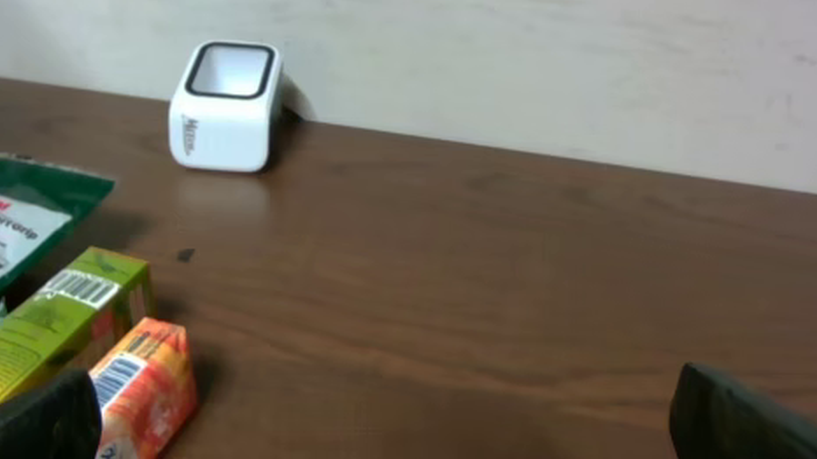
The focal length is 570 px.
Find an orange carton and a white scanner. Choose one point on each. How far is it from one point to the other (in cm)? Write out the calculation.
Orange carton: at (142, 377), depth ~ 24.0 cm
White scanner: at (225, 109), depth ~ 48.5 cm
Gap across the image ~ 16.0 cm
Depth gap = 48.5 - 24.0 = 24.5 cm
Straight-line distance = sqrt(gap across the image**2 + depth gap**2) = sqrt(16.0**2 + 24.5**2) = 29.3 cm
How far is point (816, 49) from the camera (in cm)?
50.4
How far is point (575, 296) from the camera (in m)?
0.392
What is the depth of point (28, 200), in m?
0.355
